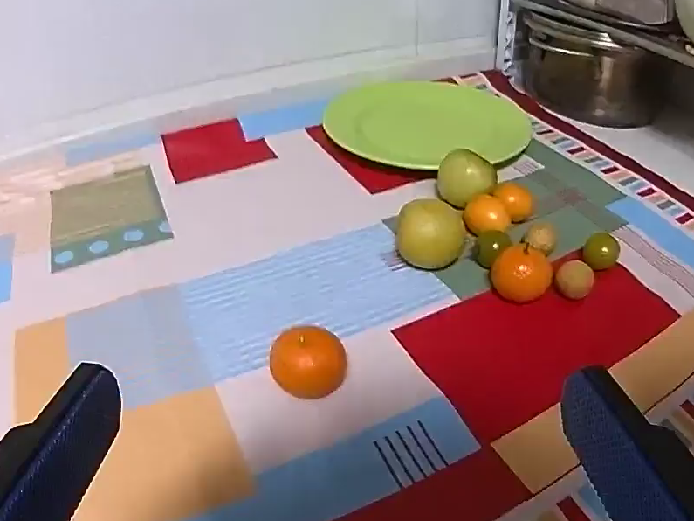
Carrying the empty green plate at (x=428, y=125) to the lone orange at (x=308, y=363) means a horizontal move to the left in the frame.
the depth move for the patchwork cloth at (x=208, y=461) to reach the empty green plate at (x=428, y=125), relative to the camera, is farther
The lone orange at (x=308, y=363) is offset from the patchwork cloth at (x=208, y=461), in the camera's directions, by 2in right, 2in up and 1in forward.
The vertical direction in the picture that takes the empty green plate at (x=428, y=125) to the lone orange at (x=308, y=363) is down.
